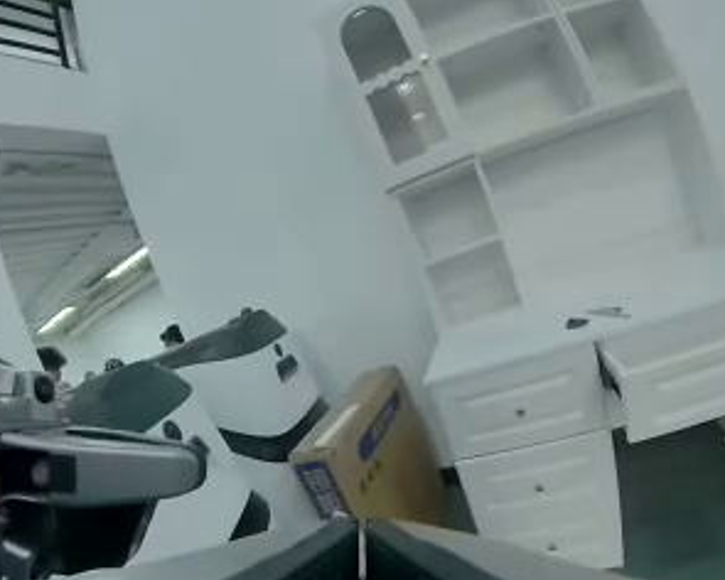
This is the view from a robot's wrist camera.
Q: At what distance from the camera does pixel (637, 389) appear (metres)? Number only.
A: 0.56
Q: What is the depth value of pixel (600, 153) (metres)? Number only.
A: 1.17
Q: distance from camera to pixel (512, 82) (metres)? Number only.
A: 1.22
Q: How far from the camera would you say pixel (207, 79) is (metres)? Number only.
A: 1.60
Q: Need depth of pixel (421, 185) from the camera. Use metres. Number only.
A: 1.19
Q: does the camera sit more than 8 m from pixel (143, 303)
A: nope
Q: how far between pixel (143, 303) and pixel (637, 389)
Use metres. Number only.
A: 4.39
